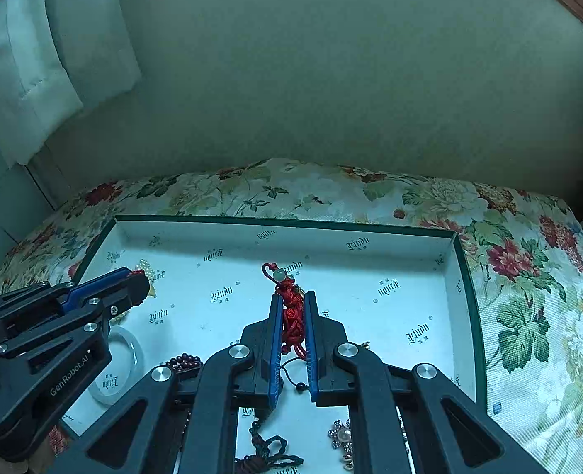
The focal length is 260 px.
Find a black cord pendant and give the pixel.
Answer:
[266, 455]

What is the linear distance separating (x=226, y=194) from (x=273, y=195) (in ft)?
0.18

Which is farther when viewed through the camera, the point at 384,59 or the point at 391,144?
the point at 391,144

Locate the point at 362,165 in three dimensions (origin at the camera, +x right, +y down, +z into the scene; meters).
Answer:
(0.112, -0.114, 0.383)

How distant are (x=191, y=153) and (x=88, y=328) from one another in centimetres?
37.8

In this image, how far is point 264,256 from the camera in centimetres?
21.3

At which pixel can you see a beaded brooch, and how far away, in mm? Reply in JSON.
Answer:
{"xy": [343, 438], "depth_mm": 110}

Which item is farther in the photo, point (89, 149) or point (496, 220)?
point (89, 149)

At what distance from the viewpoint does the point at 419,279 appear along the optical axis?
0.18 metres

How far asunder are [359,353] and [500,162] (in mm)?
448

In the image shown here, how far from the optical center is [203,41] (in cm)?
26.0

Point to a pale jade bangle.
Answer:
(125, 359)

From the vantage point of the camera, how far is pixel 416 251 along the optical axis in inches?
7.22

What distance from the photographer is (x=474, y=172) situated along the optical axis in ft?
1.13

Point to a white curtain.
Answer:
[42,57]

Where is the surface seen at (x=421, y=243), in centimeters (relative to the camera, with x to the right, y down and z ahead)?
(10.0, 0.5, 17.7)

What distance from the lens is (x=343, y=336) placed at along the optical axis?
8.9cm

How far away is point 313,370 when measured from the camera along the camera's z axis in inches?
2.86

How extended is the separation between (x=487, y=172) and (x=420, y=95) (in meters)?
0.19

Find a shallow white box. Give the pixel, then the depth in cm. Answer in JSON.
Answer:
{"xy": [463, 285], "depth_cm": 14.4}

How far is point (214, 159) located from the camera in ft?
1.33

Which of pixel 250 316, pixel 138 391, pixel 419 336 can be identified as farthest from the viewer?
pixel 250 316

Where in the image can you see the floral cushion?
(540, 314)
